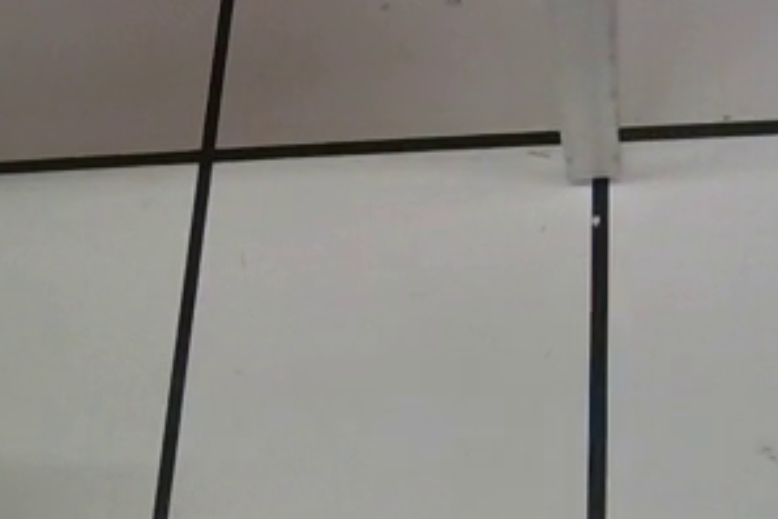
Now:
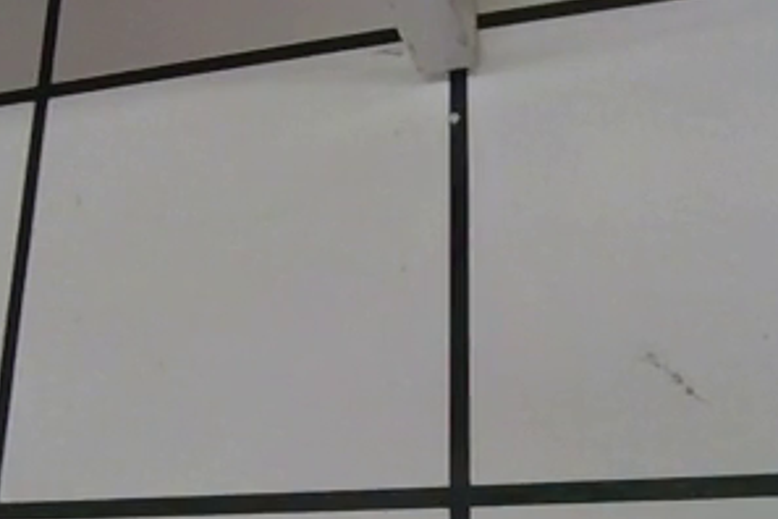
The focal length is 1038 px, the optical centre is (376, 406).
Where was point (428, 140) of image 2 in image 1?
[572, 239]
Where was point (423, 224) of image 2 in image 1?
[566, 314]
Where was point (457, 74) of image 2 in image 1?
[599, 182]
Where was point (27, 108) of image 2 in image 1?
[191, 169]
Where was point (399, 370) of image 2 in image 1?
[542, 443]
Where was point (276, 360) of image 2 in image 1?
[429, 425]
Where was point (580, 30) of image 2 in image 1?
[711, 152]
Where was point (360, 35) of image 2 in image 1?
[509, 135]
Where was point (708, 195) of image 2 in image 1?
out of view
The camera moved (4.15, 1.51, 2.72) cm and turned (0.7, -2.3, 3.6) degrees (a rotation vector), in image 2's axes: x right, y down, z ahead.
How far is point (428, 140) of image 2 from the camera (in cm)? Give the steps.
Match in image 1: (572, 239)
Lens distortion: small
Without the rotation = (572, 239) rotated by (-0.7, 2.3, -3.6) degrees = (604, 237)
Disparity in x = 604 − 428 = 176 px
Pixels from centre = 604 − 376 = 228 px
Depth = (focal length × move right − pixels from centre × move ahead) ÷ disparity = (1038 × 4.15 − 228 × 2.72) ÷ 176 = (4307.7 − 620.16) ÷ 176 = 3687.54 ÷ 176 = 21.0 cm
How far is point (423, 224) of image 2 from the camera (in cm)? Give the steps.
Match in image 1: (566, 314)
Lens distortion: small
Without the rotation = (566, 314) rotated by (-0.7, 2.3, -3.6) degrees = (603, 313)
Disparity in x = 603 − 423 = 180 px
Pixels from centre = 603 − 376 = 227 px
Depth = (focal length × move right − pixels from centre × move ahead) ÷ disparity = (1038 × 4.15 − 227 × 2.72) ÷ 180 = (4307.7 − 617.44) ÷ 180 = 3690.26 ÷ 180 = 20.5 cm
